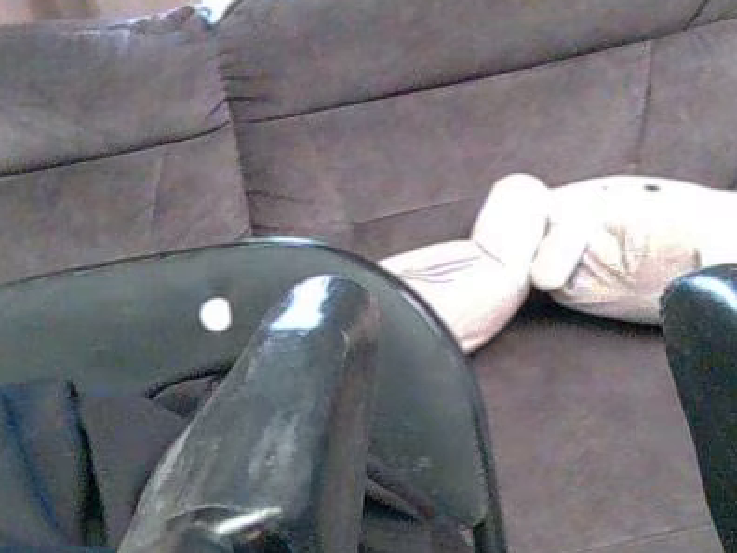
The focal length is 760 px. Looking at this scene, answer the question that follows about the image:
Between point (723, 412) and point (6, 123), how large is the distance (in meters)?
1.246

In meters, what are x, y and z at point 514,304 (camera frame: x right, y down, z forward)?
(0.173, 0.035, 0.879)

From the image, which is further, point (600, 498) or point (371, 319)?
point (600, 498)

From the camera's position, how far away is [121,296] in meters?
0.533

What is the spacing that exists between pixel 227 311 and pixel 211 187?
670 millimetres

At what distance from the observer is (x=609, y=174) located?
3.482 feet

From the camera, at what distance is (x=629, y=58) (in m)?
1.073

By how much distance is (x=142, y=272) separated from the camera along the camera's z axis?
53.5 centimetres

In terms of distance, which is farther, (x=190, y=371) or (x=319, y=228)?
(x=319, y=228)

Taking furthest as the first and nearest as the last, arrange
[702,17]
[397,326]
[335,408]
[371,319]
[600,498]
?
[702,17] > [600,498] > [397,326] > [371,319] > [335,408]

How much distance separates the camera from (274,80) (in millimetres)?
1148

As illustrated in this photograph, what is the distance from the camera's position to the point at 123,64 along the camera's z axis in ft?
3.797

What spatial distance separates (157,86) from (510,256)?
1.988 feet

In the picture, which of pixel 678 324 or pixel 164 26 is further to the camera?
pixel 164 26

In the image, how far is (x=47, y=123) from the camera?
3.797 ft

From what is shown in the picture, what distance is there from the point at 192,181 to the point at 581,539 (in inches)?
30.07

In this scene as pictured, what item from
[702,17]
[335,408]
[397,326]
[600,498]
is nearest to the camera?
[335,408]

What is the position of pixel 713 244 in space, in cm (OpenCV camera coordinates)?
(36.5, -3.3, 77.6)

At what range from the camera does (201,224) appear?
3.720ft

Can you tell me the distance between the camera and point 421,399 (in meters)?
0.465

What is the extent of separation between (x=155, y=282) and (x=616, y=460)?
0.462 meters

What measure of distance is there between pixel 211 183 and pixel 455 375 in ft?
2.511

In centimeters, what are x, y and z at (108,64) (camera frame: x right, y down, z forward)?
(-38.2, -31.1, 115.9)
